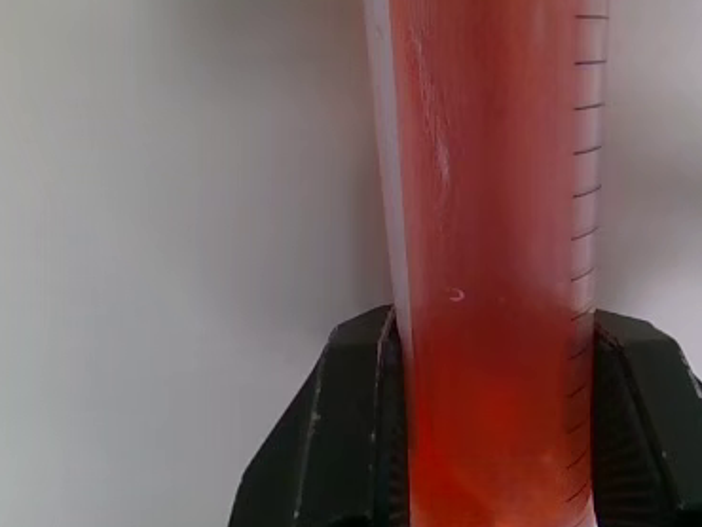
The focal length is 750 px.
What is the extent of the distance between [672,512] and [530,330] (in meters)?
0.025

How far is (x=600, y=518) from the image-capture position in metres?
0.084

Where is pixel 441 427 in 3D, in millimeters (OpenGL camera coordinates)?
(11, -19, -86)

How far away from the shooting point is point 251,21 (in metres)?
0.099

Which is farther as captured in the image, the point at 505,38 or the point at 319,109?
the point at 319,109

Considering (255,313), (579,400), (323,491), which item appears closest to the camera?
(323,491)

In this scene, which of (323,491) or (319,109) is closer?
(323,491)

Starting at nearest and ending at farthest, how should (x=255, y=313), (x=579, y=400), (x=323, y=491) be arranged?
(x=323, y=491) → (x=579, y=400) → (x=255, y=313)

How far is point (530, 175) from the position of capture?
0.249 ft

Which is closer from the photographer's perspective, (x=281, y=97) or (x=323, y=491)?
(x=323, y=491)

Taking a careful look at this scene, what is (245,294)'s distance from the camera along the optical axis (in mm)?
113

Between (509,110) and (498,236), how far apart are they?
0.042 feet

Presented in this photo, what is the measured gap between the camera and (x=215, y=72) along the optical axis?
102mm

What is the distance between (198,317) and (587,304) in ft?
0.192

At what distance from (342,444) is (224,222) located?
0.050 metres

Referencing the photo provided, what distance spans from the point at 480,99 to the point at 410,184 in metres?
0.012

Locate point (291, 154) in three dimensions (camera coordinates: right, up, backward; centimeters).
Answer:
(-0.8, 1.5, -10.5)

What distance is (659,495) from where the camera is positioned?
0.063 m

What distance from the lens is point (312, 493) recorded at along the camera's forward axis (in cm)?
6.5

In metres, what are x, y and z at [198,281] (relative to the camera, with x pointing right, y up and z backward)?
(-0.022, -0.003, -0.113)

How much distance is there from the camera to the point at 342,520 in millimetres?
63

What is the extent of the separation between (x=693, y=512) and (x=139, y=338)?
0.083 m

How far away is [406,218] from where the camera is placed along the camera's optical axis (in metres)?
0.081
